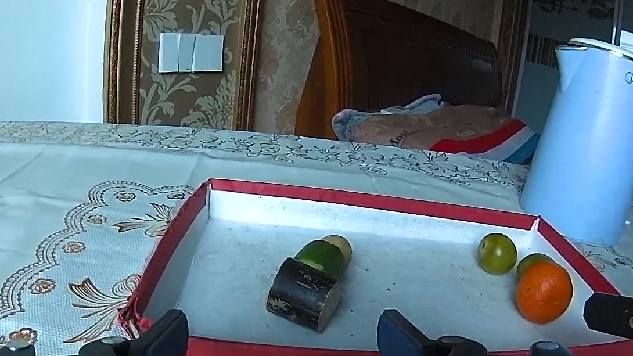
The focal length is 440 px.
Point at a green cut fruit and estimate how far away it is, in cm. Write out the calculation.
Pixel: (322, 255)
Endpoints: (304, 246), (345, 267)
Apparent size = √((345 - 304)² + (267 - 246)²) = 46 px
Physical size ≈ 2.9 cm
Depth = focal length · physical size / apparent size = 440 · 2.9 / 46 = 27.7 cm
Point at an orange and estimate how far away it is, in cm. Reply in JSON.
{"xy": [544, 287], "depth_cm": 25.3}
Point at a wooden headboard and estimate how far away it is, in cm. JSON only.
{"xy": [380, 53], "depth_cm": 138.3}
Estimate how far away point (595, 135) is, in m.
0.393
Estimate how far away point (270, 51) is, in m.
1.177
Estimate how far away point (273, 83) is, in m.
1.226
